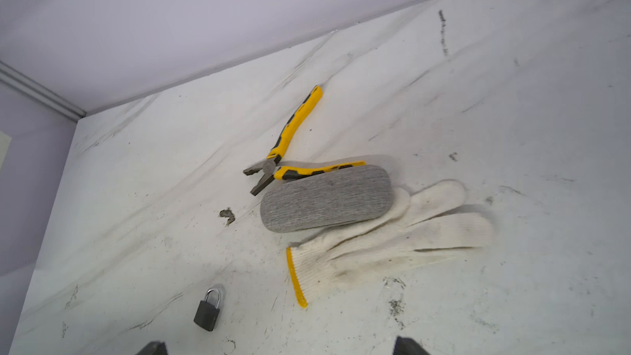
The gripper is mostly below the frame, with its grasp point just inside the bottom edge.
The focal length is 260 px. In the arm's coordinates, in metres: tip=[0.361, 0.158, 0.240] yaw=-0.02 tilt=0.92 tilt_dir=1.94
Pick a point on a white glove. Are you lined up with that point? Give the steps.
White glove: at (370, 249)
Where the gripper would land, going straight down: (366, 322)
Offset right in the image ≈ 0.017 m
Offset up in the image ≈ 0.070 m
Image right, in the arm's axes = (cos(yaw), sin(yaw)) = (cos(-0.02), sin(-0.02)) = (1.000, -0.020)
Image up, in the arm's axes = (-sin(yaw), cos(yaw)) = (0.020, 1.000)
Move = offset right × image right + offset up × image up = 0.017 × (1.000, -0.020) + 0.070 × (0.020, 1.000) = (0.018, 0.070) m
Goal = tip + move = (0.361, 0.158) + (0.018, 0.070) = (0.379, 0.228) m
Length of the move = √(0.018² + 0.070²) = 0.072 m
Lined up (within 0.02 m)? 0.072 ≥ 0.02, so no
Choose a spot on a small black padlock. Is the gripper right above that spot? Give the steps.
Small black padlock: at (208, 310)
Where the gripper would land, going straight down: (366, 322)
Offset right in the image ≈ -0.203 m
Offset up in the image ≈ 0.013 m
Image right, in the arm's axes = (cos(yaw), sin(yaw)) = (cos(-0.02), sin(-0.02)) = (1.000, -0.020)
Image up, in the arm's axes = (-sin(yaw), cos(yaw)) = (0.020, 1.000)
Move = offset right × image right + offset up × image up = -0.203 × (1.000, -0.020) + 0.013 × (0.020, 1.000) = (-0.203, 0.017) m
Goal = tip + move = (0.361, 0.158) + (-0.203, 0.017) = (0.158, 0.175) m
Length of the move = √((-0.203)² + 0.017²) = 0.204 m
Lined up (within 0.02 m)? 0.204 ≥ 0.02, so no
